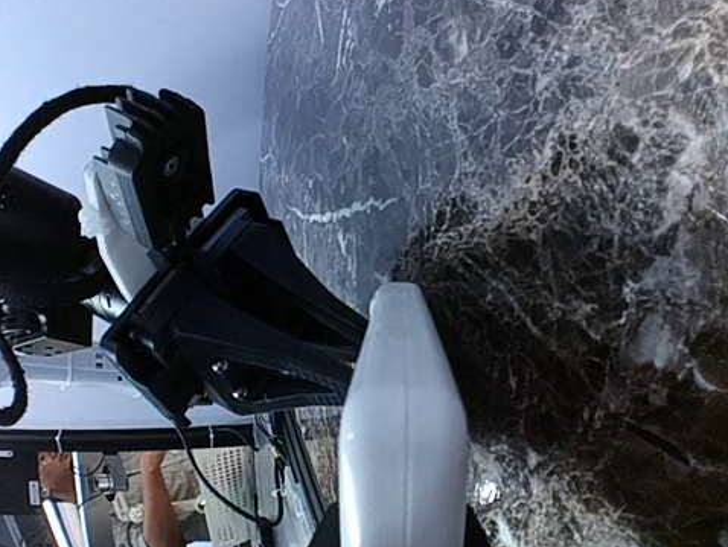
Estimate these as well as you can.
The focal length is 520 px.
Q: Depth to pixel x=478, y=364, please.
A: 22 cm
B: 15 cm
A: B: 15 cm
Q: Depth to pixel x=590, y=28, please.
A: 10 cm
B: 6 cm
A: A: 10 cm
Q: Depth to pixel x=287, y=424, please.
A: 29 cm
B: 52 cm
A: B: 52 cm
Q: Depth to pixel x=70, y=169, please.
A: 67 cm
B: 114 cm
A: A: 67 cm
